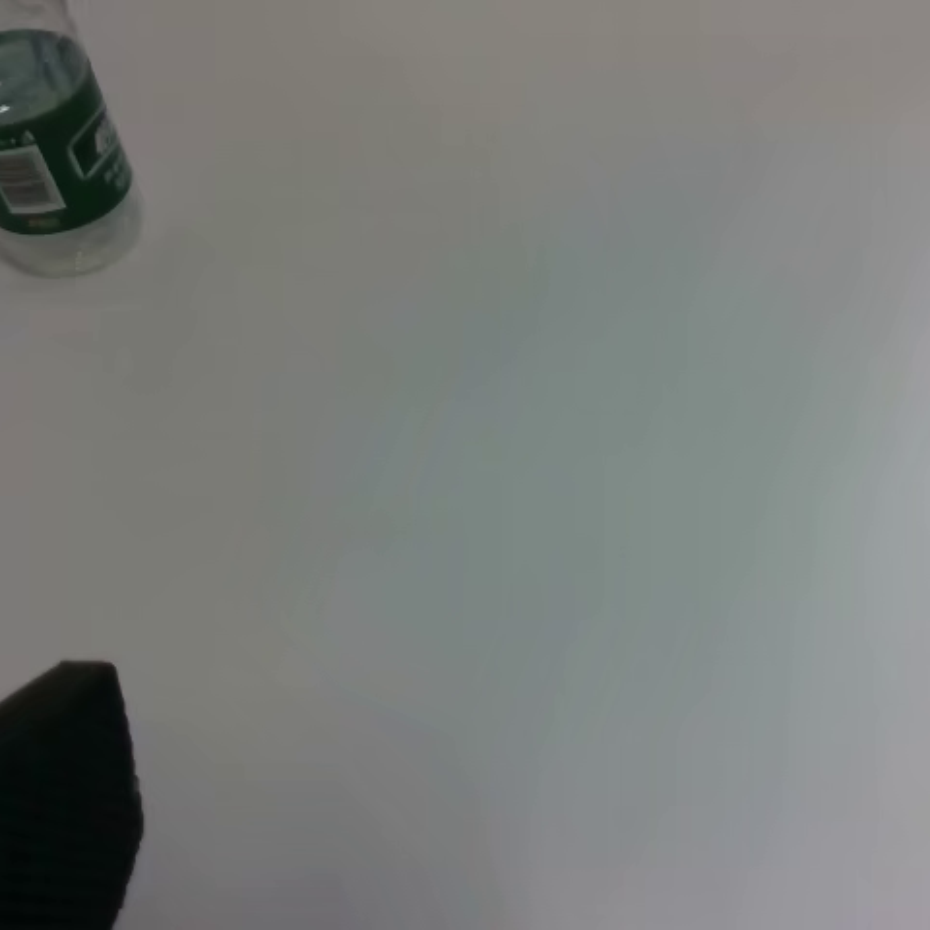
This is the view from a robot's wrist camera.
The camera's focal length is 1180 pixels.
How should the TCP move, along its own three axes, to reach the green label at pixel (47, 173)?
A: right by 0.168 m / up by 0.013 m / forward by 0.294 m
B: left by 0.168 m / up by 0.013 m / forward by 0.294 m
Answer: B
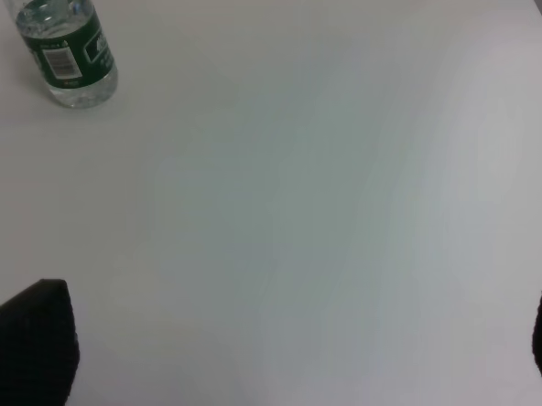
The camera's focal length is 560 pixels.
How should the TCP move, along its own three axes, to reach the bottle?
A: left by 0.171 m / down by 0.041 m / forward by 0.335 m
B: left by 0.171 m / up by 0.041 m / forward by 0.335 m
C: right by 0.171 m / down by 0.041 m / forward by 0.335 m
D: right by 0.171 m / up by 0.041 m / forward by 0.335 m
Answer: B
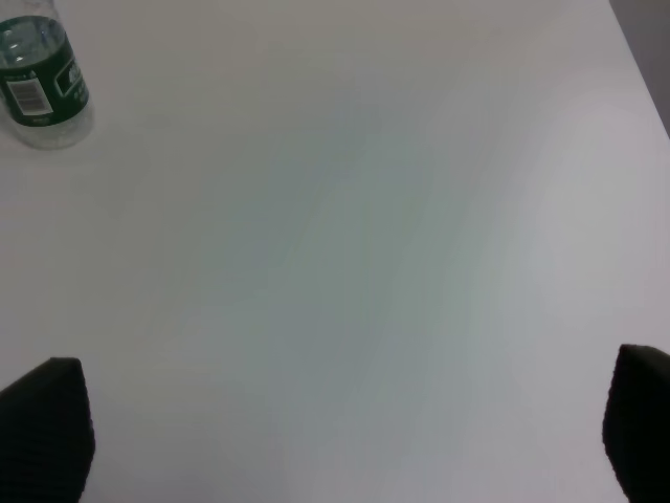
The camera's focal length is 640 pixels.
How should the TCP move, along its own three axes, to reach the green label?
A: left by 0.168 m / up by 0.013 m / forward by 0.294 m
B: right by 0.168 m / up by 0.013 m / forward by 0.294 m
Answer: A
